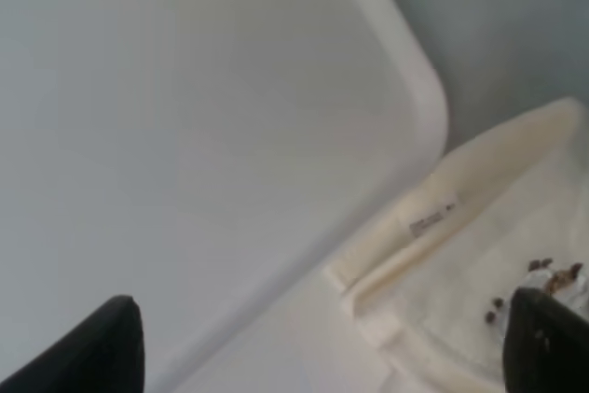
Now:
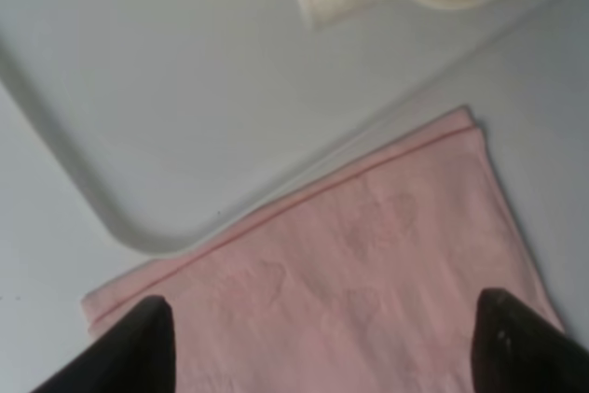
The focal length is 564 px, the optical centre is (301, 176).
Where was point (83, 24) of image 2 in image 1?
out of view
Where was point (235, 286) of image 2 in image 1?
out of view
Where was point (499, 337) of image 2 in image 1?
on the gripper
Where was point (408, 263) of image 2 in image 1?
out of view
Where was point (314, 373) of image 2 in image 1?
out of view
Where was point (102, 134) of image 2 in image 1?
out of view
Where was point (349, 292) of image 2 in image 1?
out of view
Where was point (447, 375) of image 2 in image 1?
out of view
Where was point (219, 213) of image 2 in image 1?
out of view
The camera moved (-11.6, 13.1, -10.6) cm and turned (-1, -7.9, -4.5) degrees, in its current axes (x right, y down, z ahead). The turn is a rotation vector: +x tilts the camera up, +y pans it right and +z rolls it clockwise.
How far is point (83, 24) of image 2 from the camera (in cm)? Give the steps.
Match in image 1: out of view, so can't triangulate
Estimated depth ≈ 28.9 cm
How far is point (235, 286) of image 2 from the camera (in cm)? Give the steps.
Match in image 1: out of view, so can't triangulate
Estimated depth ≈ 30.9 cm
